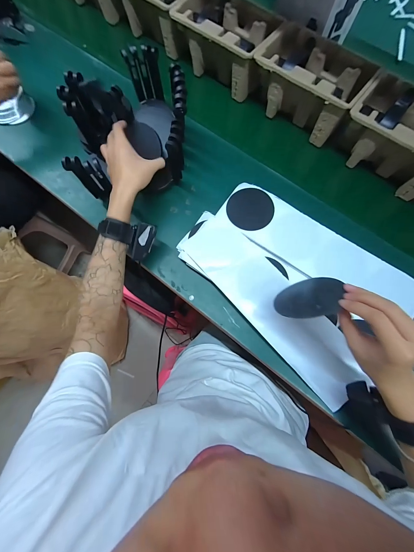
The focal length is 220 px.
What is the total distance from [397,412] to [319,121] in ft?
1.777

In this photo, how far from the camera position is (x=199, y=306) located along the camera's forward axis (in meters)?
0.424

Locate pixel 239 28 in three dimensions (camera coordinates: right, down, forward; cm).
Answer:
(7.6, -57.5, 51.2)

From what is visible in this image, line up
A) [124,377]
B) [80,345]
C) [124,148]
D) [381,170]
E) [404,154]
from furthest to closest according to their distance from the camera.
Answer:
[124,377], [381,170], [404,154], [124,148], [80,345]

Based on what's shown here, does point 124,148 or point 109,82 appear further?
point 109,82

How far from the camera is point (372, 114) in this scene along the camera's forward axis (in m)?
0.415

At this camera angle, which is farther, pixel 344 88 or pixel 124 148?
pixel 344 88

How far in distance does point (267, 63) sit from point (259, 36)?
0.377ft

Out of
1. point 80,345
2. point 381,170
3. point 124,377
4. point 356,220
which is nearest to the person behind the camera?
point 80,345

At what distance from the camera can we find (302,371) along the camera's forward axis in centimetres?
38.0

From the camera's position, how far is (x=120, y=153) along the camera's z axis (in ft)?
1.212

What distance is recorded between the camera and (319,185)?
23.16 inches

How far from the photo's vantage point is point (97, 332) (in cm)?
33.8

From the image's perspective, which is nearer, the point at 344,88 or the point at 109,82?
the point at 344,88

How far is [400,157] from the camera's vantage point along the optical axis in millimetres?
451

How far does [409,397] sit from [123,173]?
0.502m

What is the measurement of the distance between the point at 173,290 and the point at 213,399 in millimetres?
205

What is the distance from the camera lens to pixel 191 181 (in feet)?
1.656

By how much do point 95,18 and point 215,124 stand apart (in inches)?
20.42

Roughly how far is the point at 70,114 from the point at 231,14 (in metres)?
0.445

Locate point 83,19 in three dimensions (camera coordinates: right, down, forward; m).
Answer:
(-0.404, -0.838, 0.719)

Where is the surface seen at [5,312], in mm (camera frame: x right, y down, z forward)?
(-541, 99, 589)

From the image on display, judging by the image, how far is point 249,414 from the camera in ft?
1.254
